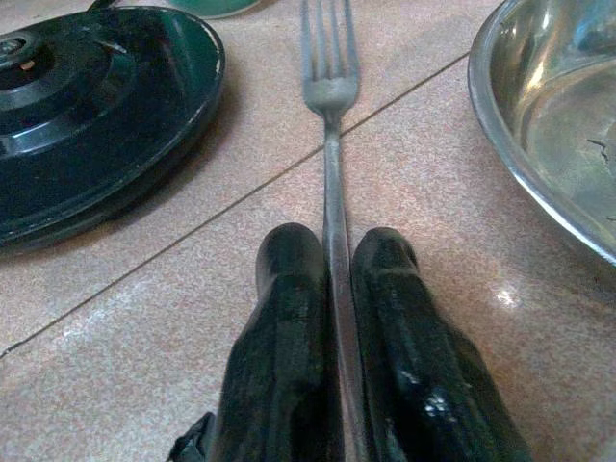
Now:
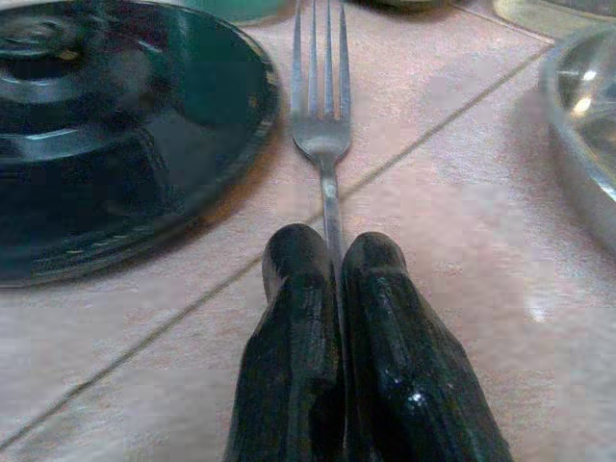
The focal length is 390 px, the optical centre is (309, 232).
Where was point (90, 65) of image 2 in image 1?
[50, 71]
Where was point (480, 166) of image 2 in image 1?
[414, 139]
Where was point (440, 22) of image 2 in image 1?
out of view
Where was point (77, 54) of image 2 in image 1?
[35, 63]
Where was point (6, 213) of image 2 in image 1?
out of view
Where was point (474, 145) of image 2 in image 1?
[415, 117]
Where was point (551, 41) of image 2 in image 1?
out of view
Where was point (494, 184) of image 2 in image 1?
[423, 157]
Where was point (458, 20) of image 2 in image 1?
out of view
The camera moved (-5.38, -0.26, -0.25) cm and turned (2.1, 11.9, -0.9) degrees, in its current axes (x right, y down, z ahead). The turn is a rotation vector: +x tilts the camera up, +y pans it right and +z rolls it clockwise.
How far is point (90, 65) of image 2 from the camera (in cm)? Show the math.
Match in image 1: (50, 71)
Lens distortion: small
Without the rotation = (50, 71) rotated by (-2.1, -11.9, 0.9) degrees = (-78, 54)
Shift in x = -78 − 90 = -168 px
Pixels from centre = -78 − 309 = -387 px
Depth = (focal length × move right − pixels from centre × move ahead) ÷ shift = (390 × (-5.38) − (-387) × (-0.25)) ÷ (-168) = (-2098.2 − 96.75) ÷ (-168) = -2194.95 ÷ (-168) = 13.1 cm
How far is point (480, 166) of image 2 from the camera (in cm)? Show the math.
Match in image 1: (414, 139)
Lens distortion: small
Without the rotation = (414, 139) rotated by (-2.1, -11.9, 0.9) degrees = (331, 158)
Shift in x = 331 − 480 = -149 px
Pixels from centre = 331 − 309 = 22 px
Depth = (focal length × move right − pixels from centre × move ahead) ÷ shift = (390 × (-5.38) − 22 × (-0.25)) ÷ (-149) = (-2098.2 − (-5.5)) ÷ (-149) = -2092.7 ÷ (-149) = 14.0 cm
